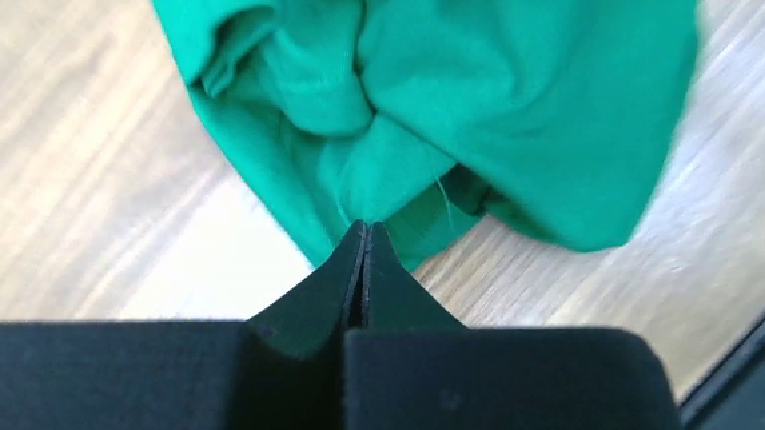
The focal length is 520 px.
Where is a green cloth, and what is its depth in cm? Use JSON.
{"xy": [405, 26], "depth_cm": 17.5}
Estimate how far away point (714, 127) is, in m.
0.226
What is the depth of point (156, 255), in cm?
25.6
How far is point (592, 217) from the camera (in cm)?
20.1
